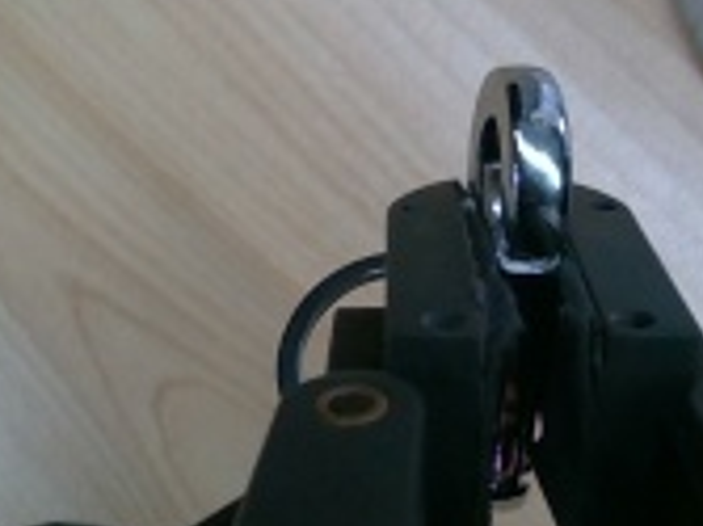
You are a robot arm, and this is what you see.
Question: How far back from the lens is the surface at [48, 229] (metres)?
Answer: 0.21 m

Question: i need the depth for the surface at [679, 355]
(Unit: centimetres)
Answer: 8 cm

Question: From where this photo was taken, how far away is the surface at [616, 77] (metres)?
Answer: 0.20 m

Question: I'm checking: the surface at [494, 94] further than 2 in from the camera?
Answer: yes

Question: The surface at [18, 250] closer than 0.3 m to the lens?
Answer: yes

